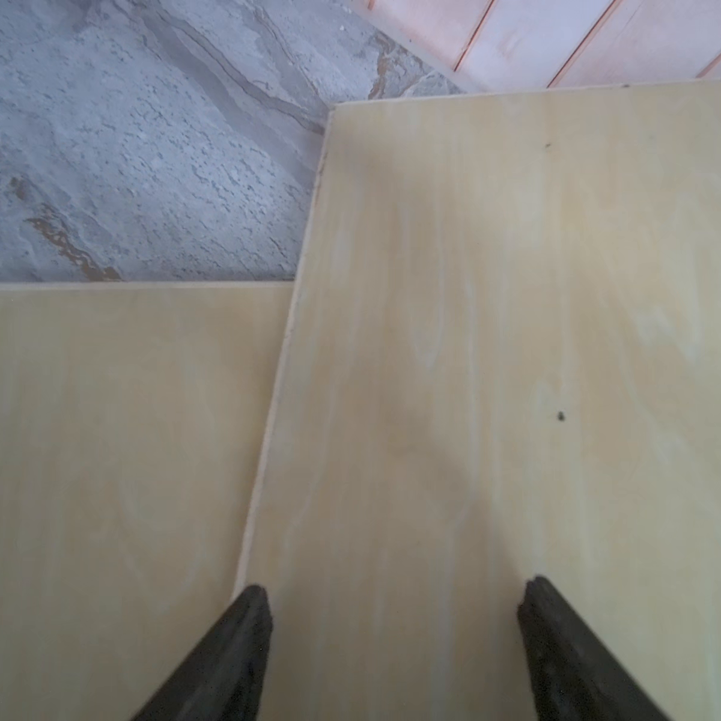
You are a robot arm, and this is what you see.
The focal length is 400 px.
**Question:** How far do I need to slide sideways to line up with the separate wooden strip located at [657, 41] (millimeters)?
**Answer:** 158 to the right

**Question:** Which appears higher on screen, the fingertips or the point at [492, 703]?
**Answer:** the fingertips

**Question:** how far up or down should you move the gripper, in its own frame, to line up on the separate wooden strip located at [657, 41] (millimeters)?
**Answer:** 144 up

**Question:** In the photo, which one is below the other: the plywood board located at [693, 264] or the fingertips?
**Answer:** the fingertips

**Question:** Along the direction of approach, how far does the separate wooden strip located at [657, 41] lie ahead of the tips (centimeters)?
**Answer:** 24.0

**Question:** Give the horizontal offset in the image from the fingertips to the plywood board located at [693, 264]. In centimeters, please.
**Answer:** 9.5 to the right

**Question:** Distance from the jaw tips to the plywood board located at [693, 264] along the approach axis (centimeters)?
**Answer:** 6.7

